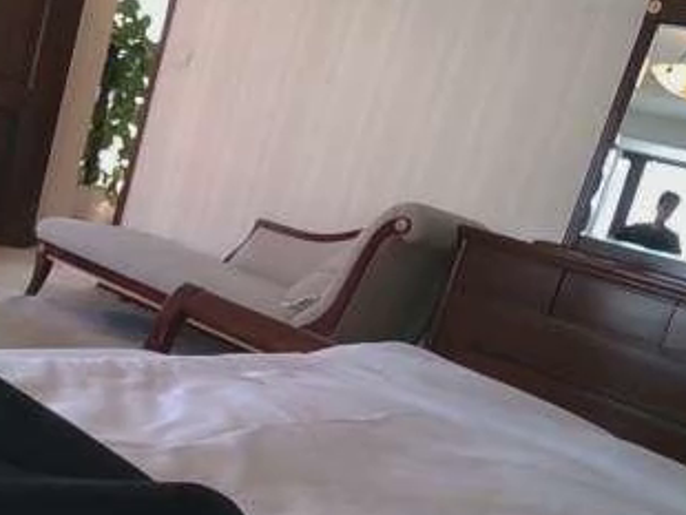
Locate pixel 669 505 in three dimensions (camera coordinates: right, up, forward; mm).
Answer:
(381, -294, 1055)

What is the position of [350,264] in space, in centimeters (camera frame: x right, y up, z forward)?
(2.1, -2.9, 315.3)

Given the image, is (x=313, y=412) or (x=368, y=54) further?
(x=368, y=54)

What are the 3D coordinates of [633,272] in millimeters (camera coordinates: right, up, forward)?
(902, -60, 2908)

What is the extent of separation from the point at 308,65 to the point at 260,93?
0.957 ft

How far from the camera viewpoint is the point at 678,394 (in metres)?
2.787

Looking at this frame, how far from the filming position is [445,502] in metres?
0.813

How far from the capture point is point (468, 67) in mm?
3791

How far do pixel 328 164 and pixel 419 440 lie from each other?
10.400 feet

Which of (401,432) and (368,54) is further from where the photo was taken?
(368,54)

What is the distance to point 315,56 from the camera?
4.184m

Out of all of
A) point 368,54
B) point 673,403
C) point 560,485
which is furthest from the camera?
point 368,54

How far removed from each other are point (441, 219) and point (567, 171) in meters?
0.673

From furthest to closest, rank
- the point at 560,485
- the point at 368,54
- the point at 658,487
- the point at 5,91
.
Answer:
the point at 5,91 → the point at 368,54 → the point at 658,487 → the point at 560,485

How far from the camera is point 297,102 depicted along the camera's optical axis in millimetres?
4212

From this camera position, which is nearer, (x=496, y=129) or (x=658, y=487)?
(x=658, y=487)

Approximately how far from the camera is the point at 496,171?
3679 mm

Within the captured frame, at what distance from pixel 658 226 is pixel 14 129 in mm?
3547

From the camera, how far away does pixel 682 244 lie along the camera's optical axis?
3.254 m

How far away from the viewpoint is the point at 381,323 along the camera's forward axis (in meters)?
3.354

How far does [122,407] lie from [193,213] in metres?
3.720

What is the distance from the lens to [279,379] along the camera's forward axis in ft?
3.705

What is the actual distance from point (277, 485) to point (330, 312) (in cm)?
241.5
